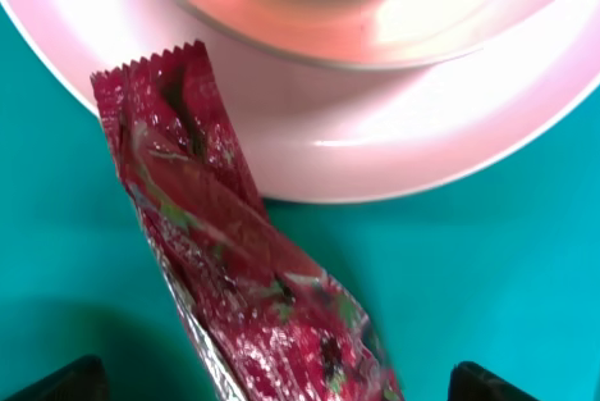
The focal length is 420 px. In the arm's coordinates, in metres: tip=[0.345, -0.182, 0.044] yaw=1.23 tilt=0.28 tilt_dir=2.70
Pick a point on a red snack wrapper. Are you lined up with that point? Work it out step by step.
Red snack wrapper: pixel (253, 282)
Spot straight below the gripper: (275, 356)
Error right in the picture ≈ -0.005 m
Error up in the picture ≈ 0.020 m
Picture right, in the arm's axes = (cos(yaw), sin(yaw)) = (cos(1.23), sin(1.23)) = (0.334, 0.942)
Picture up, in the arm's axes = (-sin(yaw), cos(yaw)) = (-0.942, 0.334)
Move = error right × picture right + error up × picture up = -0.005 × (0.334, 0.942) + 0.020 × (-0.942, 0.334) = (-0.021, 0.002) m
New position = tip + move = (0.345, -0.182) + (-0.021, 0.002) = (0.324, -0.180) m
Length of the move = √((-0.021)² + 0.002²) = 0.021 m
Lined up (within 0.02 m)? 0.021 ≥ 0.02, so no
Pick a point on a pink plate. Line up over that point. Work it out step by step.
Pink plate: pixel (380, 115)
Spot straight below the gripper: (275, 356)
Error right in the picture ≈ 0.030 m
Error up in the picture ≈ 0.062 m
Picture right, in the arm's axes = (cos(yaw), sin(yaw)) = (cos(1.23), sin(1.23)) = (0.334, 0.942)
Picture up, in the arm's axes = (-sin(yaw), cos(yaw)) = (-0.942, 0.334)
Move = error right × picture right + error up × picture up = 0.030 × (0.334, 0.942) + 0.062 × (-0.942, 0.334) = (-0.048, 0.049) m
New position = tip + move = (0.345, -0.182) + (-0.048, 0.049) = (0.297, -0.133) m
Length of the move = √((-0.048)² + 0.049²) = 0.069 m
Lined up before moving (within 0.02 m)? 0.069 ≥ 0.02, so no
